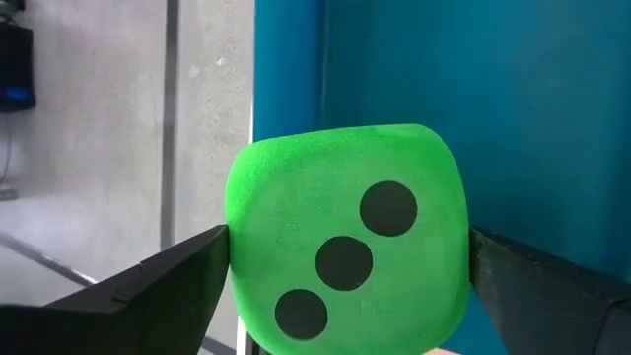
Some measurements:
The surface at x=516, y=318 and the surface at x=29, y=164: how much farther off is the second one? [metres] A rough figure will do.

1.9 m

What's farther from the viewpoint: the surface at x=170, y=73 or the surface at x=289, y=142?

The surface at x=170, y=73

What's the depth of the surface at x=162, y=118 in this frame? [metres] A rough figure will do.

1.5 m

